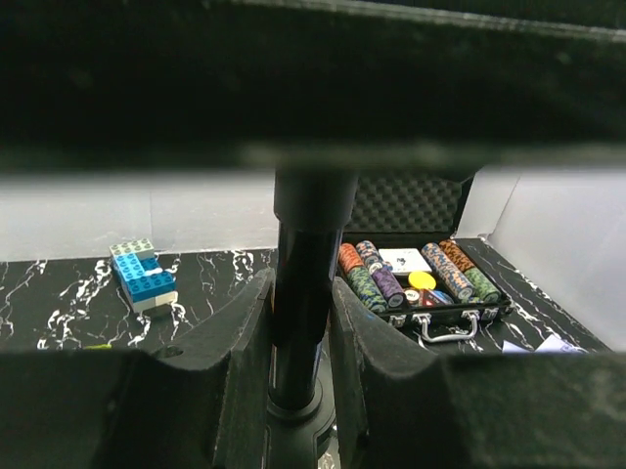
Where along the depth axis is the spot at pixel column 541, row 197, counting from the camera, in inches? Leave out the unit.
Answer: 32.1
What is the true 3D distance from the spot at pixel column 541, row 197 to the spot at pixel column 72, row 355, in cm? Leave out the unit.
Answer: 94.7
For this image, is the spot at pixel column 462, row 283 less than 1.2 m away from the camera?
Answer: yes
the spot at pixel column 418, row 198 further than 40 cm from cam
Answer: yes
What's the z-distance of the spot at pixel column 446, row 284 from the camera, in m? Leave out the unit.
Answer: 0.702
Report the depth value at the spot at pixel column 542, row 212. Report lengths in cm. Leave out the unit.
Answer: 81.3
